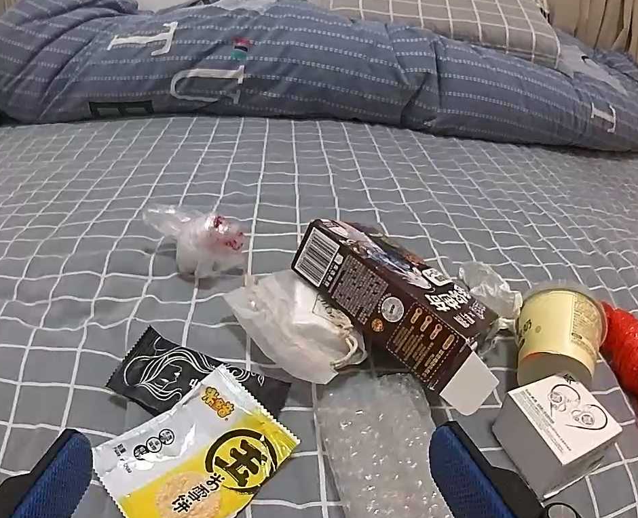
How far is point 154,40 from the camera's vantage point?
29.19 inches

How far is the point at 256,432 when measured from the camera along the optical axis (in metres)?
0.24

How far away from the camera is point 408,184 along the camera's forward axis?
616 mm

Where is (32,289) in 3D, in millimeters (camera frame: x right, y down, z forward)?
(-280, 22, 343)

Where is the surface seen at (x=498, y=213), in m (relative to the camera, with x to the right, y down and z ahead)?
(0.264, -0.073, 0.572)

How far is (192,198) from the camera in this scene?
518 mm

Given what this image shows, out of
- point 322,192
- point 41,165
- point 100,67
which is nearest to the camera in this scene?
point 322,192

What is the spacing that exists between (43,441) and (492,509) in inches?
10.86

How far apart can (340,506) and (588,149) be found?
3.897 feet

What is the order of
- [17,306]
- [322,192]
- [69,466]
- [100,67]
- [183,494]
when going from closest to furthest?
[69,466] → [183,494] → [17,306] → [322,192] → [100,67]

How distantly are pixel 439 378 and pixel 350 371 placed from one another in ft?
0.21

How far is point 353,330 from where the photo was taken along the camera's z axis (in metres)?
0.30

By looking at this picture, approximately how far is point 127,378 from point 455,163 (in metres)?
0.67

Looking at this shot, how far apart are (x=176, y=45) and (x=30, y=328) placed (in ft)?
2.20

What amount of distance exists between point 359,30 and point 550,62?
0.51m

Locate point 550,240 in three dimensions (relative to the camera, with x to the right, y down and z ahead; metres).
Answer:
(0.324, -0.036, 0.519)

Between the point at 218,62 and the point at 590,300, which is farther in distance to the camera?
the point at 218,62

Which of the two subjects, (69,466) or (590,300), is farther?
(590,300)

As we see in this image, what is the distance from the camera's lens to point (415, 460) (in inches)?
9.21

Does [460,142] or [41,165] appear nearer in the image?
[41,165]

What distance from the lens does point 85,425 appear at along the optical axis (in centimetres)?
23.4

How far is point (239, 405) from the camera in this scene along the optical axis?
0.25 meters

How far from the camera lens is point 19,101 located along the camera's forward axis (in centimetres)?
75.8
